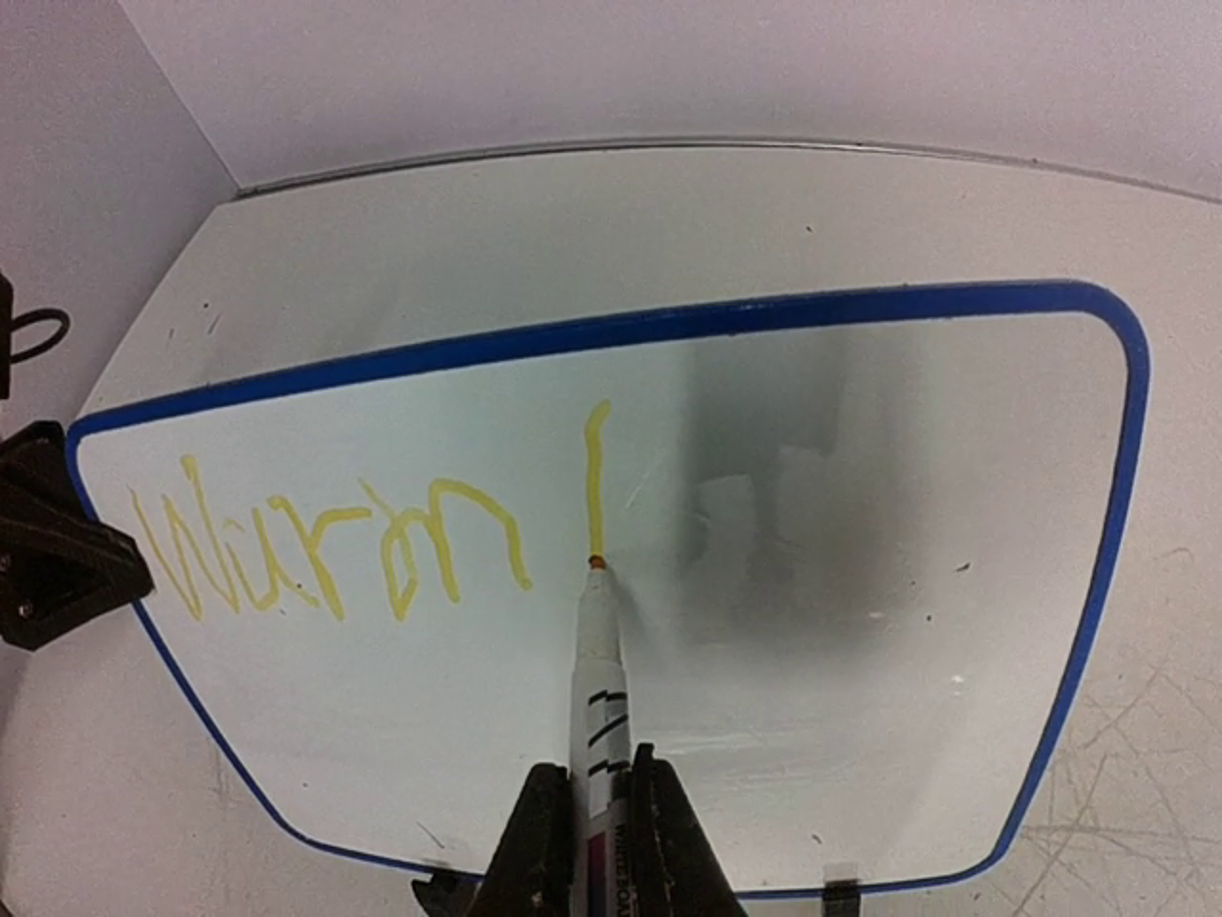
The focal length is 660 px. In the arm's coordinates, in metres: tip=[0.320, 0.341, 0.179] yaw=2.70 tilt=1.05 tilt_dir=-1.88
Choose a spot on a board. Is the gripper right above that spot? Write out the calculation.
Board: at (860, 631)
Spot straight below the gripper: (686, 808)
Error right in the picture ≈ 0.049 m
Error up in the picture ≈ 0.035 m
Picture right, in the arm's axes = (cos(yaw), sin(yaw)) = (cos(2.70), sin(2.70)) = (-0.904, 0.427)
Picture up, in the arm's axes = (-sin(yaw), cos(yaw)) = (-0.427, -0.904)
Move = error right × picture right + error up × picture up = 0.049 × (-0.904, 0.427) + 0.035 × (-0.427, -0.904) = (-0.059, -0.011) m
New position = tip + move = (0.320, 0.341) + (-0.059, -0.011) = (0.261, 0.330) m
Length of the move = √((-0.059)² + (-0.011)²) = 0.060 m
Lined up (within 0.02 m)? 0.060 ≥ 0.02, so no
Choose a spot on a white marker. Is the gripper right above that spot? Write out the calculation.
White marker: at (598, 669)
Spot straight below the gripper: (686, 808)
Error right in the picture ≈ -0.005 m
Error up in the picture ≈ 0.022 m
Picture right, in the arm's axes = (cos(yaw), sin(yaw)) = (cos(2.70), sin(2.70)) = (-0.904, 0.427)
Picture up, in the arm's axes = (-sin(yaw), cos(yaw)) = (-0.427, -0.904)
Move = error right × picture right + error up × picture up = -0.005 × (-0.904, 0.427) + 0.022 × (-0.427, -0.904) = (-0.005, -0.022) m
New position = tip + move = (0.320, 0.341) + (-0.005, -0.022) = (0.315, 0.319) m
Length of the move = √((-0.005)² + (-0.022)²) = 0.023 m
Lined up (within 0.02 m)? 0.023 ≥ 0.02, so no
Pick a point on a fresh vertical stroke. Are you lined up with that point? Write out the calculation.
Fresh vertical stroke: at (596, 478)
Spot straight below the gripper: (686, 808)
Error right in the picture ≈ -0.006 m
Error up in the picture ≈ 0.064 m
Picture right, in the arm's axes = (cos(yaw), sin(yaw)) = (cos(2.70), sin(2.70)) = (-0.904, 0.427)
Picture up, in the arm's axes = (-sin(yaw), cos(yaw)) = (-0.427, -0.904)
Move = error right × picture right + error up × picture up = -0.006 × (-0.904, 0.427) + 0.064 × (-0.427, -0.904) = (-0.022, -0.060) m
New position = tip + move = (0.320, 0.341) + (-0.022, -0.060) = (0.298, 0.281) m
Length of the move = √((-0.022)² + (-0.060)²) = 0.064 m
Lined up (within 0.02 m)? 0.064 ≥ 0.02, so no
